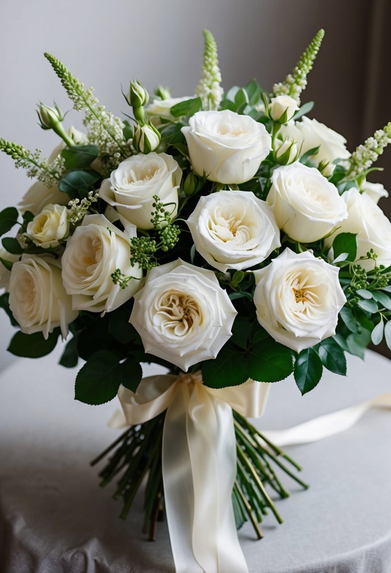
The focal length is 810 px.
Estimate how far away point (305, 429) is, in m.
0.942
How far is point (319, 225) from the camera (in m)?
0.655
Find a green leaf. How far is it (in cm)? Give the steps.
Pixel: (98, 379)
Edge pixels: (85, 403), (113, 353)
Span in the image = √((113 - 85)² + (403 - 353)²) = 57 px
Physical span ≈ 5.1 cm
Distance from the camera = focal length · physical span / span in the image = 810 · 5.1 / 57 = 72.5 cm
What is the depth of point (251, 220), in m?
0.651
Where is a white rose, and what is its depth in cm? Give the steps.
Pixel: (182, 314)
Edge pixels: (158, 267), (206, 358)
Span in the image = √((206 - 158)² + (358 - 267)²) = 103 px
Physical span ≈ 8.2 cm
Distance from the camera = focal length · physical span / span in the image = 810 · 8.2 / 103 = 64.5 cm
